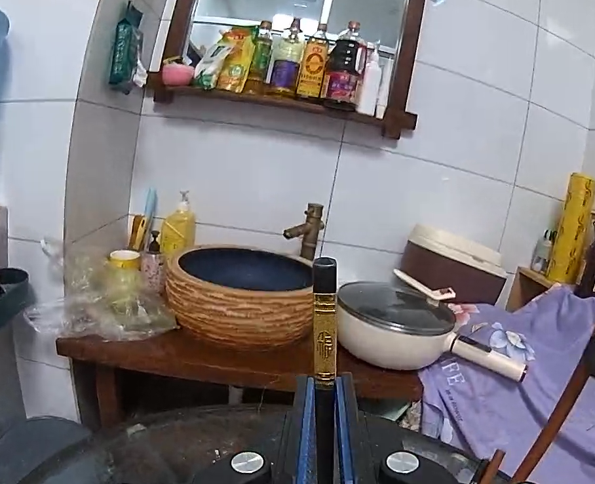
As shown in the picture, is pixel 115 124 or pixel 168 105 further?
pixel 168 105

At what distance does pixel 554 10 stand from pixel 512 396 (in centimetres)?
132.0

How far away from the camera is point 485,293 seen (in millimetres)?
1011

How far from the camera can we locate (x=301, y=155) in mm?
1149

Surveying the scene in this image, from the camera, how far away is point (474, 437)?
0.710 m

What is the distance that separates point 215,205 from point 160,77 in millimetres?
408

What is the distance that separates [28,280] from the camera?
0.707 meters

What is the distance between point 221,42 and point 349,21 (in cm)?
38.7

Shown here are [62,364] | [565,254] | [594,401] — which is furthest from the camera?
[565,254]

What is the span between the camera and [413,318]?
2.736ft

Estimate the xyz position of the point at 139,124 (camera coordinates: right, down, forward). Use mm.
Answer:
(-469, -353, 1098)

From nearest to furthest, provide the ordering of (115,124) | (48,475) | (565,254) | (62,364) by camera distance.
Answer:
(48,475) → (62,364) → (115,124) → (565,254)

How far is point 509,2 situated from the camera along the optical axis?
3.475 ft

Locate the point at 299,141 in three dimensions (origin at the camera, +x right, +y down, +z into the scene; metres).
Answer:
(0.004, -0.291, 1.140)

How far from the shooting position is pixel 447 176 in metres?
1.185

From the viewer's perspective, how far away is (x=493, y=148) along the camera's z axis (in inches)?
46.09

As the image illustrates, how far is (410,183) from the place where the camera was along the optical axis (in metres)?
1.185

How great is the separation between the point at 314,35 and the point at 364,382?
89.7cm

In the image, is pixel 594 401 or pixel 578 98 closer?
pixel 594 401

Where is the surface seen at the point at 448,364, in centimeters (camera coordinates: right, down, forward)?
(34.0, 27.4, 83.1)

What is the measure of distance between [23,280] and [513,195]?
142.2 centimetres

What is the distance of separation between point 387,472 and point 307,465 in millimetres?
18

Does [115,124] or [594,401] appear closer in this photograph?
[594,401]
